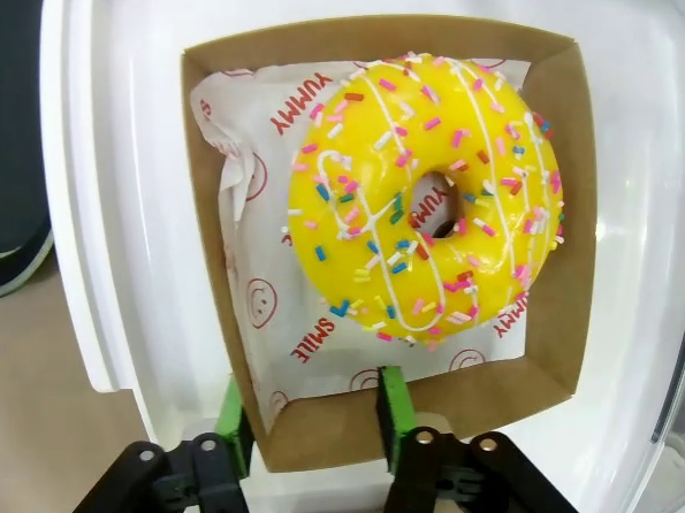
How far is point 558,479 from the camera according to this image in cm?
21.1

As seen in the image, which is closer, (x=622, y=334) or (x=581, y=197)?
(x=581, y=197)

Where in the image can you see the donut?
(425,193)

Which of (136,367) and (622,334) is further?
(622,334)

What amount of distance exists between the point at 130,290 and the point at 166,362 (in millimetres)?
34

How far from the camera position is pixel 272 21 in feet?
0.420

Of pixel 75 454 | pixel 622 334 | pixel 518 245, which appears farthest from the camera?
pixel 622 334

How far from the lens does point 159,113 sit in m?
0.129

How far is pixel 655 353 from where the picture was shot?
0.647 ft

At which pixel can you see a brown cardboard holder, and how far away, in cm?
[550, 365], 15.5 cm

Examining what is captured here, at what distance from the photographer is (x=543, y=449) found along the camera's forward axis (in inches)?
7.88

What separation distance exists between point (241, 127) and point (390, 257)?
0.066 m

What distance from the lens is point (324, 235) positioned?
109 millimetres

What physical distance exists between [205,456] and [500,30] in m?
0.144

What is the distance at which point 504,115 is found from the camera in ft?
0.367

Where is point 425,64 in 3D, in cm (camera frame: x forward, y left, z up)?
(11.1, -2.4, 5.6)

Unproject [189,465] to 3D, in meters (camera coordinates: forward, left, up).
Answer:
(0.089, 0.038, -0.051)

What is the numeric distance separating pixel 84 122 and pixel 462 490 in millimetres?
153

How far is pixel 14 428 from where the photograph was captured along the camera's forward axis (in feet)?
0.514
